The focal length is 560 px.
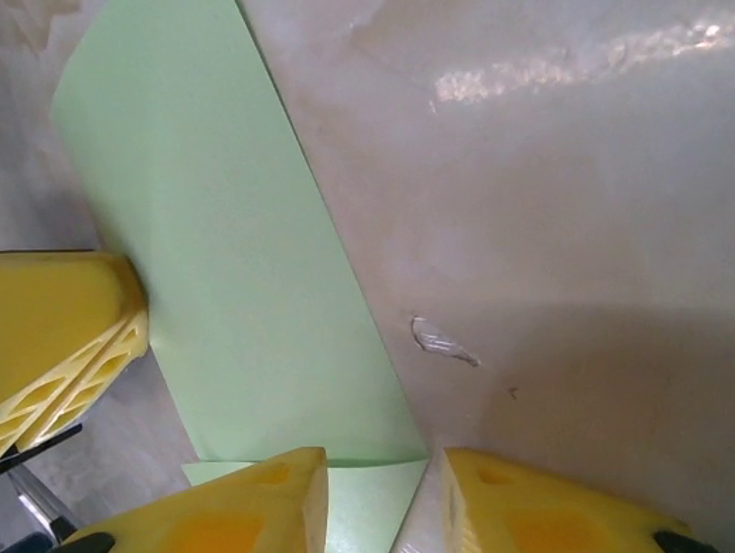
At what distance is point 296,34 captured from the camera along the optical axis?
0.264 ft

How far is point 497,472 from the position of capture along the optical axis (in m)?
0.080

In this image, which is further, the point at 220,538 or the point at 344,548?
the point at 344,548

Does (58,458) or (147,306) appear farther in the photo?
(58,458)

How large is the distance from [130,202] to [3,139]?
89 mm

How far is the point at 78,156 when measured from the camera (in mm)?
153

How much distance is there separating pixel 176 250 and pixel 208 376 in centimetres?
3.7

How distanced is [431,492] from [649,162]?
72mm

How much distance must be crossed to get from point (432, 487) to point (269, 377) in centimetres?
4.5

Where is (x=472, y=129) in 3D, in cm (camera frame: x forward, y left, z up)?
(6.7, -1.3, 1.8)

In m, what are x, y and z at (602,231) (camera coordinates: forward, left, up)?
(0.061, -0.026, 0.005)

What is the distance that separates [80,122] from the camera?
14.3cm

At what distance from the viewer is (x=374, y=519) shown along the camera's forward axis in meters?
0.120

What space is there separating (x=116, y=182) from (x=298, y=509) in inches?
4.14

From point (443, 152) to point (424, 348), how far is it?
0.032 meters

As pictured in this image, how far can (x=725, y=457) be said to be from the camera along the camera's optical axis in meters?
0.062

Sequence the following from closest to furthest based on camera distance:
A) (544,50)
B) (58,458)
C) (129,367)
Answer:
(544,50) → (129,367) → (58,458)

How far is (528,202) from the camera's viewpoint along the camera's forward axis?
6.6 centimetres

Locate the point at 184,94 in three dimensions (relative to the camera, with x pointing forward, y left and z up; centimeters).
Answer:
(10.6, 3.5, 3.5)

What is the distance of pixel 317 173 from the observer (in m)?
0.089

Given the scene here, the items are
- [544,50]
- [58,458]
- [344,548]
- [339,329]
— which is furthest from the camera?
[58,458]

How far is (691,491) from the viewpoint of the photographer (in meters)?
0.066

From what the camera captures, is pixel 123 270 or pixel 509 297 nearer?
pixel 509 297
